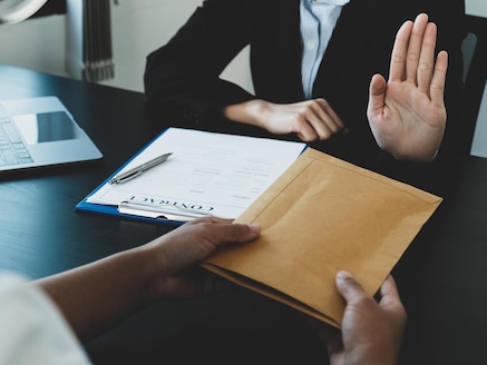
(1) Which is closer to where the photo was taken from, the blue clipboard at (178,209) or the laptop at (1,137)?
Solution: The blue clipboard is closest.
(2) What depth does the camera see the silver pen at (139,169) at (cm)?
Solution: Somewhere near 161.3 centimeters.
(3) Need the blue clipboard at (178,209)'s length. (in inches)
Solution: 12.0 inches end to end.
